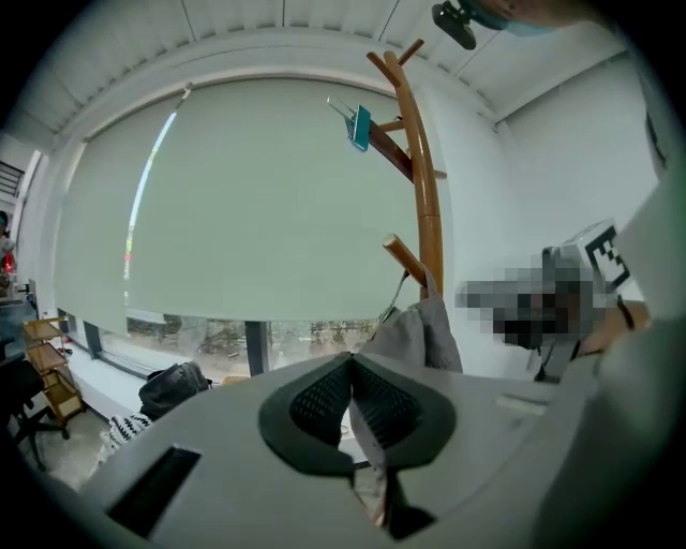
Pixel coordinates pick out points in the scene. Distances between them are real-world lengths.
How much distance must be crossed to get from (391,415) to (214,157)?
3.781 ft

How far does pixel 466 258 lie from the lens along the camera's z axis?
751 mm

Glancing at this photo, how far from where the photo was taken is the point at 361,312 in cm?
81.9

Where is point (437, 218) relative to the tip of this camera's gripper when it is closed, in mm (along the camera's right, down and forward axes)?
(118, -127, 90)

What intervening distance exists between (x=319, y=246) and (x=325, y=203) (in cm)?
22.1

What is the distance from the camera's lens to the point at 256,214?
0.692 m

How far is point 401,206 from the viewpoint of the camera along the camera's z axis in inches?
34.31

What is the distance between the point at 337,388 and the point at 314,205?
0.795 metres

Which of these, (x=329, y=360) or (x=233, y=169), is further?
(x=233, y=169)

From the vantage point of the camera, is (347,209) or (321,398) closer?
(321,398)

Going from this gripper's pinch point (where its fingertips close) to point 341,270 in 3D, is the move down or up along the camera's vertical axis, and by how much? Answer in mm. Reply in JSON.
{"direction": "up", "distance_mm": 56}

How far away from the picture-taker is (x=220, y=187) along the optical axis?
64.1 cm

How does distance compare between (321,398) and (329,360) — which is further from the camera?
(329,360)

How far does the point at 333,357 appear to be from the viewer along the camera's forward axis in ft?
0.327

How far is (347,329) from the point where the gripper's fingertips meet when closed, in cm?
111.8

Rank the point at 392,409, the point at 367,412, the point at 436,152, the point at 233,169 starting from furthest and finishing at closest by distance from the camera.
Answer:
the point at 436,152 > the point at 233,169 > the point at 367,412 > the point at 392,409

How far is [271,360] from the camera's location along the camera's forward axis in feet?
2.904

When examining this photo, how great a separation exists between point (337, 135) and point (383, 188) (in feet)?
1.372

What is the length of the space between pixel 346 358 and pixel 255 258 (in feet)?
2.423

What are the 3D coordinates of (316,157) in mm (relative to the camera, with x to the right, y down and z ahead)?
(-157, -613, 755)

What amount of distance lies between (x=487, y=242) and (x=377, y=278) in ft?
2.184

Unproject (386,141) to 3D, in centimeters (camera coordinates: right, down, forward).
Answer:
(5.4, -17.4, 17.8)

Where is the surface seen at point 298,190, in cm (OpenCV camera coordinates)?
(-23.6, -40.3, 73.8)

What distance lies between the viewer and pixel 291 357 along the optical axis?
1030 mm

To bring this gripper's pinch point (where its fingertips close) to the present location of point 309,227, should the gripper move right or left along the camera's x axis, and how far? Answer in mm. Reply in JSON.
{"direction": "left", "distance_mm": 185}

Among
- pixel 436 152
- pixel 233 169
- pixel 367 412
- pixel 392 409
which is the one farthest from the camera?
pixel 436 152

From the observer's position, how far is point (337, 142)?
778 mm
